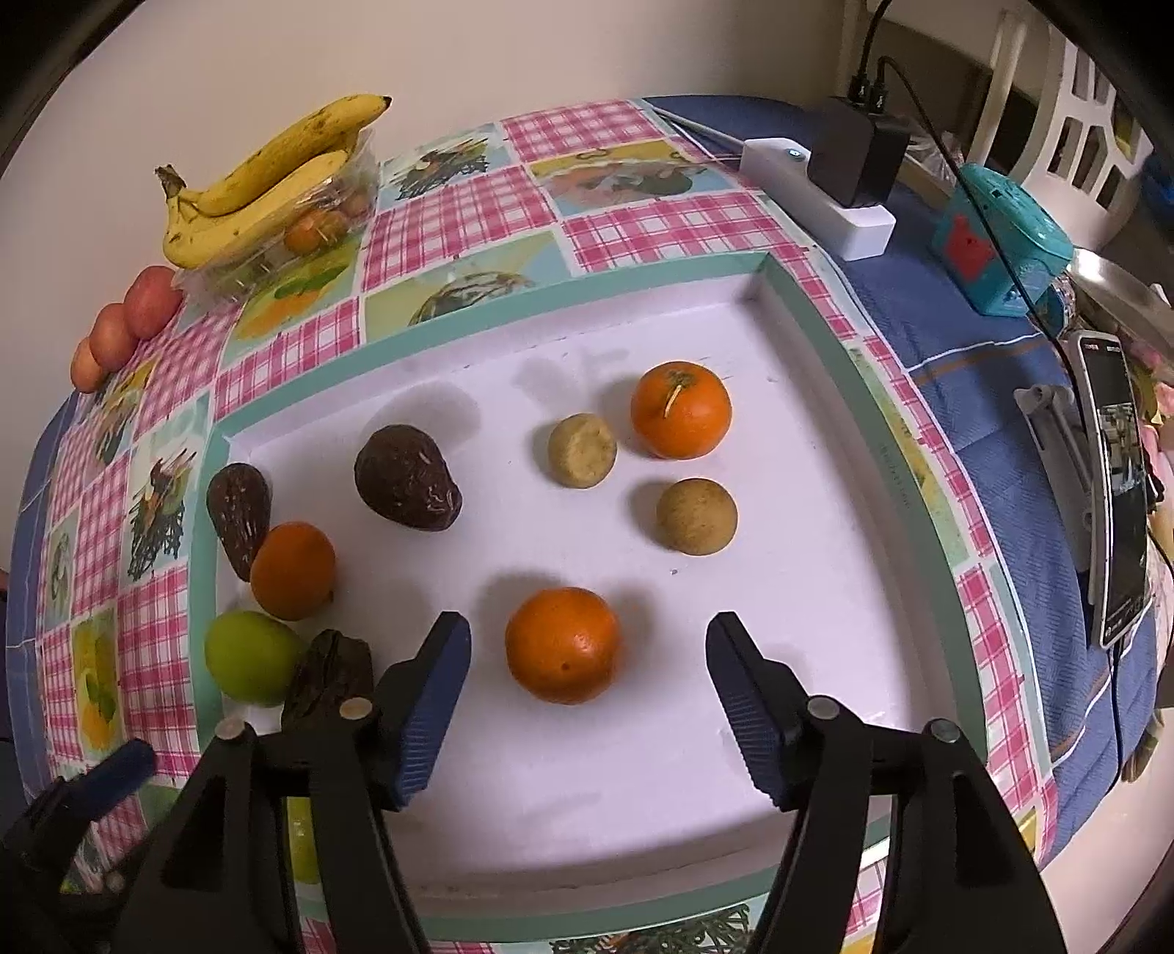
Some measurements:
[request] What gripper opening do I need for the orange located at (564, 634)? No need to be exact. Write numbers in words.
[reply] Three centimetres.
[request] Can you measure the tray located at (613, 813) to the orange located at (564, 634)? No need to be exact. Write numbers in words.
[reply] Seven centimetres.
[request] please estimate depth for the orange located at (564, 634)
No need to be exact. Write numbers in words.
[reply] Twelve centimetres.
